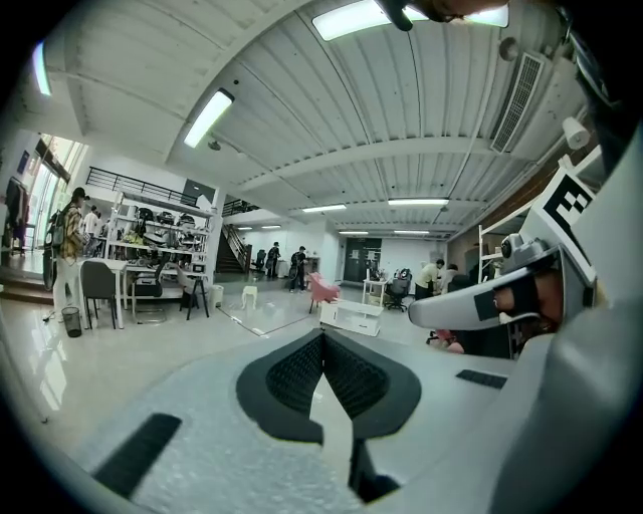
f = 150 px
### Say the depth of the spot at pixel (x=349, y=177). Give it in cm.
Estimated at 291.8 cm.

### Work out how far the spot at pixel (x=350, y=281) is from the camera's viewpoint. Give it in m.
It's roughly 5.788 m from the lens.

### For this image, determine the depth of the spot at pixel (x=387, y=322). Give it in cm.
I'd estimate 291.2 cm.

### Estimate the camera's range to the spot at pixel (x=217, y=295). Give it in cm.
257.2 cm, roughly.

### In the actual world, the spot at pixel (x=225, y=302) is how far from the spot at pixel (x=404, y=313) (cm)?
roughly 437.1 cm

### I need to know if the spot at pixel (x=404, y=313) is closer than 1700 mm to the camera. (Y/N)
N

